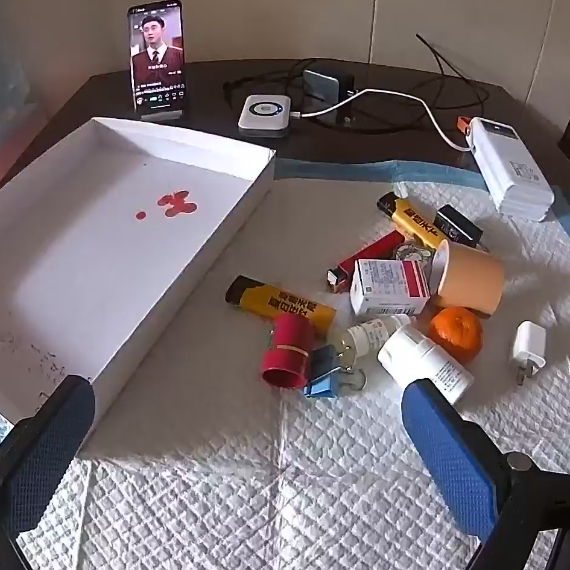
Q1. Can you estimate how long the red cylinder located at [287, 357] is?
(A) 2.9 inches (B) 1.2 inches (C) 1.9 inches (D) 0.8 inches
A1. (C) 1.9 inches

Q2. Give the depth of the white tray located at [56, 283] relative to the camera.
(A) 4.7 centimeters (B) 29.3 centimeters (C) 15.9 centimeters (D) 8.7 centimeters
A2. (B) 29.3 centimeters

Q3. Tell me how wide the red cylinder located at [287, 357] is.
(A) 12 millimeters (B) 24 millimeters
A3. (B) 24 millimeters

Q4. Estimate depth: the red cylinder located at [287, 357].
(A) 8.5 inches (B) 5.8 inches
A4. (A) 8.5 inches

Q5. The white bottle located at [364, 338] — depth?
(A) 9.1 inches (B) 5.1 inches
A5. (A) 9.1 inches

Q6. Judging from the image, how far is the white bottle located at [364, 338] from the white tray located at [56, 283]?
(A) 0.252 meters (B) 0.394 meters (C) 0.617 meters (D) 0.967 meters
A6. (A) 0.252 meters

